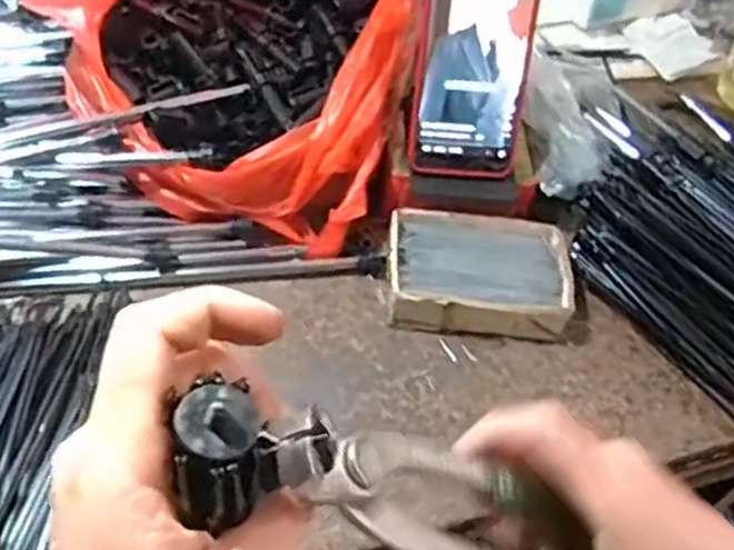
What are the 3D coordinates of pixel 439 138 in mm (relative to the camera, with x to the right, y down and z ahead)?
(53, -98, 570)

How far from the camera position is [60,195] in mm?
554

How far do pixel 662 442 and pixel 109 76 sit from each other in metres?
0.463

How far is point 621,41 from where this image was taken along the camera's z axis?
0.816 m

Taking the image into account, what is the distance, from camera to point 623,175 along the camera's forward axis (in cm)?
61.0

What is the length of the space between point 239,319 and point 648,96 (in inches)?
26.44

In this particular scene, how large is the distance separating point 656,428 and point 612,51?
0.433 metres

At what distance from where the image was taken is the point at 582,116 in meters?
0.646

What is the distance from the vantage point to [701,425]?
0.532 meters

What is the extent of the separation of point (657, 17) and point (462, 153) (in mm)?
389

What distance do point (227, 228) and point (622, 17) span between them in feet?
1.590

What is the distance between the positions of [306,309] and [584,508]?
315 millimetres

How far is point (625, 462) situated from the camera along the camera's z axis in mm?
292

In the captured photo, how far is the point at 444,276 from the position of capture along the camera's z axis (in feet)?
1.862

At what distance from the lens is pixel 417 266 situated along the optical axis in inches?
22.34

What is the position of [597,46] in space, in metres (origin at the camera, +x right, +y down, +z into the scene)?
(0.234, -0.231, 0.807)

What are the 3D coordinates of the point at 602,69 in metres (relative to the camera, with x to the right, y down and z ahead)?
(0.232, -0.201, 0.784)

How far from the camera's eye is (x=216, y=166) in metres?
0.554
